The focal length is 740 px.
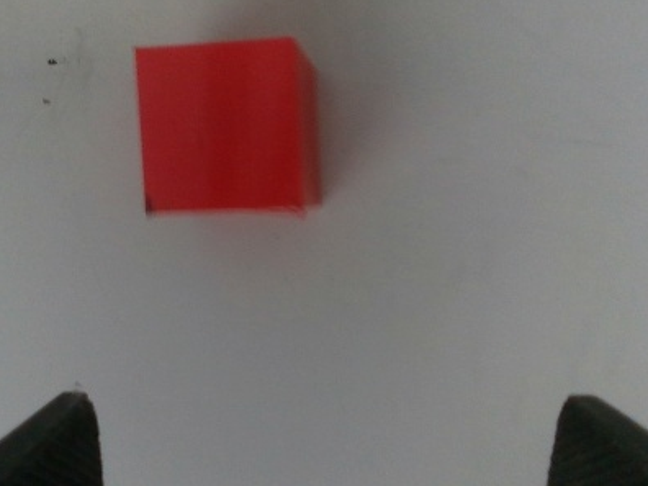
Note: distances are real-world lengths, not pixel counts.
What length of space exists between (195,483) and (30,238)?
0.11m

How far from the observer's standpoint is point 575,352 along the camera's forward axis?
0.857ft

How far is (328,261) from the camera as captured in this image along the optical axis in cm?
26.4

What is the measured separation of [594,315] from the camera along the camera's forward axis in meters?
0.26

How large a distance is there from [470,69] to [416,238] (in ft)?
0.20

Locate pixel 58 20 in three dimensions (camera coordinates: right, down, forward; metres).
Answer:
(-0.096, -0.081, 0.265)

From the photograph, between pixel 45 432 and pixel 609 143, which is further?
pixel 609 143

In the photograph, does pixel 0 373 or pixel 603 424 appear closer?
pixel 603 424

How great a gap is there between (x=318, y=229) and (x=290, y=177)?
5.5 centimetres

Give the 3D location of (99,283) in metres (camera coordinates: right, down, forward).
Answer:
(-0.084, 0.015, 0.270)

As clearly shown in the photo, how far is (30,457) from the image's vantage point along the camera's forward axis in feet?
0.30

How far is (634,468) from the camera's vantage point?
0.09 metres

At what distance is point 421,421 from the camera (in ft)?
0.87

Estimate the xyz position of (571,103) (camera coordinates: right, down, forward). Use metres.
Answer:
(0.082, -0.046, 0.256)

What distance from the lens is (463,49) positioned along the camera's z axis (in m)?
0.26

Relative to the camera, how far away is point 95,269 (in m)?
0.27

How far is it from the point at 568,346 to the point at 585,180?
0.06 m

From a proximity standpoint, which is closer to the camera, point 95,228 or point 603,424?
point 603,424

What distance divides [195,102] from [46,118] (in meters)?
0.09

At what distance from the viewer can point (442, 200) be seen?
0.26 m

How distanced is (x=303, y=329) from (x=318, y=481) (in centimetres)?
5.7

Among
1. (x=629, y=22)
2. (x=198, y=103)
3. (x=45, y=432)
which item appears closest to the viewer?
(x=45, y=432)

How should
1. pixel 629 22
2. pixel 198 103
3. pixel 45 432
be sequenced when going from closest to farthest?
1. pixel 45 432
2. pixel 198 103
3. pixel 629 22
